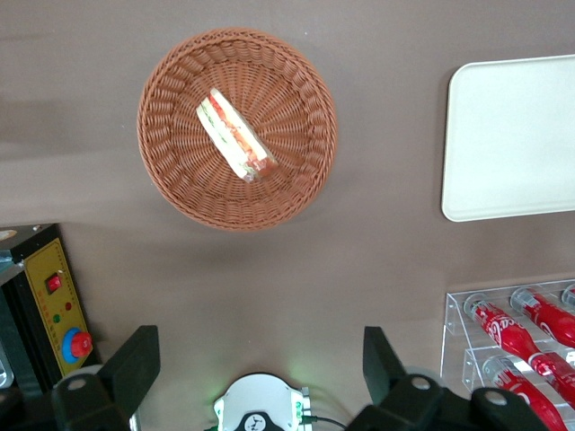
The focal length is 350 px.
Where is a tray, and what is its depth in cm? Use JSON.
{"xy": [511, 134], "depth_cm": 59.9}
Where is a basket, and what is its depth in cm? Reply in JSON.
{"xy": [180, 180], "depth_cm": 56.6}
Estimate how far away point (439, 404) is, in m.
0.10
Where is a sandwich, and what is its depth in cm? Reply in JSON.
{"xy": [236, 134], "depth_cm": 47.4}
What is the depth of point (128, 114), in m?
0.55
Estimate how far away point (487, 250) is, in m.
0.67
